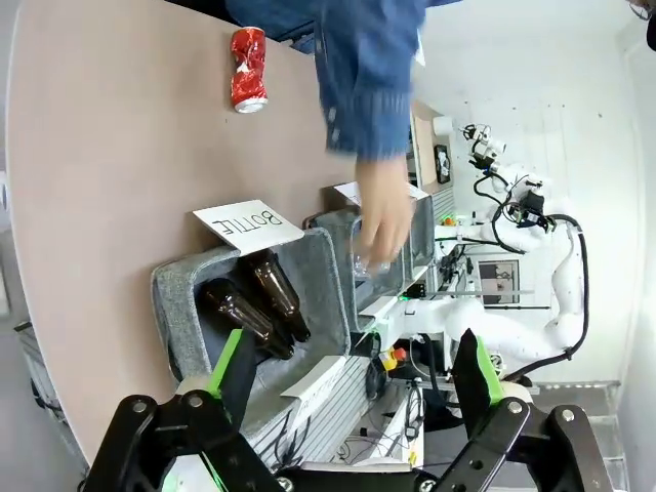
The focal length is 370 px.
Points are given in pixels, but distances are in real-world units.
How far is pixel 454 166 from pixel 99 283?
141.98 inches

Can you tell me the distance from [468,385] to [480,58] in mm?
3860

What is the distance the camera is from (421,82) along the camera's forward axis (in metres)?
3.49

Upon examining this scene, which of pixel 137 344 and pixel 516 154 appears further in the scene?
pixel 516 154

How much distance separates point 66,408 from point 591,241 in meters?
3.93

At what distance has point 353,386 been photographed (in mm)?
1173

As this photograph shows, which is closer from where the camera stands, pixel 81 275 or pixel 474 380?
pixel 474 380

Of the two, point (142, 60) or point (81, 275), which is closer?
point (81, 275)

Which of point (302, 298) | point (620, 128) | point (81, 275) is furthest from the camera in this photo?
point (620, 128)

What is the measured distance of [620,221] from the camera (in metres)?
2.79

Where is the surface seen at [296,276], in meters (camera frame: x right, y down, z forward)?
(-0.053, 0.042, 0.627)

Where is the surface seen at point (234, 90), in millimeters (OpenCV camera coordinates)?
(-138, -236, 500)

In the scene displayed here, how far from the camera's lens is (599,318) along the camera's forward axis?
3071 mm

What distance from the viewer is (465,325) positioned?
1.05m

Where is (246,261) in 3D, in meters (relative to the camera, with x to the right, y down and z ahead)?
(-0.112, 0.014, 0.503)

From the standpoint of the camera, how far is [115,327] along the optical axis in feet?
1.17

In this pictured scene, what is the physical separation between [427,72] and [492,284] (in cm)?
220.4

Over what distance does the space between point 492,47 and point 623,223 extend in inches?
84.54

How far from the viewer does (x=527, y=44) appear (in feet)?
9.31

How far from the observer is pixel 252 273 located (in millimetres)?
508

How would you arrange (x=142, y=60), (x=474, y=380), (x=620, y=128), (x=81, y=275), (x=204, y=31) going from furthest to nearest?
(x=620, y=128) → (x=204, y=31) → (x=142, y=60) → (x=81, y=275) → (x=474, y=380)

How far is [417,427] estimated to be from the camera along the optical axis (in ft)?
4.64

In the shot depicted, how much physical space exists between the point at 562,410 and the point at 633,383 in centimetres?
412.7
